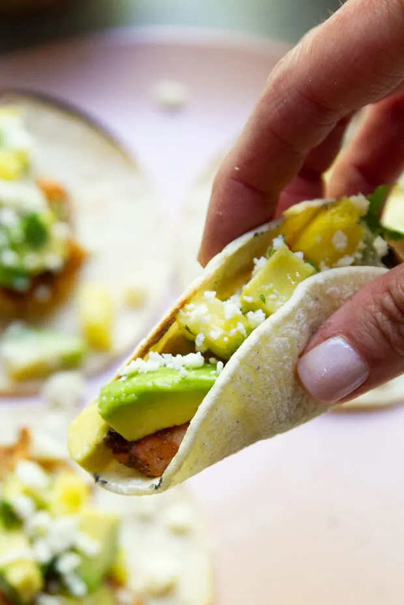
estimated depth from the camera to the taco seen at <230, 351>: 23cm.
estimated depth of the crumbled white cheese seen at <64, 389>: 35cm.
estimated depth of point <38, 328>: 37cm.
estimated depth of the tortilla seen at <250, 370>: 22cm.
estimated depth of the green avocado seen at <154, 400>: 23cm.
